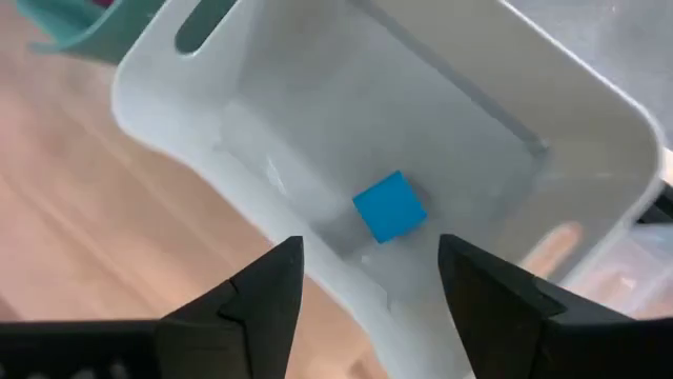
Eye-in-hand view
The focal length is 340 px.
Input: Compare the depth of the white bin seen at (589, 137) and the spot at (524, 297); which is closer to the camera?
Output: The spot at (524, 297)
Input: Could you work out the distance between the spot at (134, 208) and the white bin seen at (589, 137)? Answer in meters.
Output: 0.275 meters
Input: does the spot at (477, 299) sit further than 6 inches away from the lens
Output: No
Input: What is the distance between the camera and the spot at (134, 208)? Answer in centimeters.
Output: 23.5 centimeters
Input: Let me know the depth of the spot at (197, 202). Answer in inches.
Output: 9.1 inches
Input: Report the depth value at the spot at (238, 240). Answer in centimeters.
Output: 22.7 centimeters
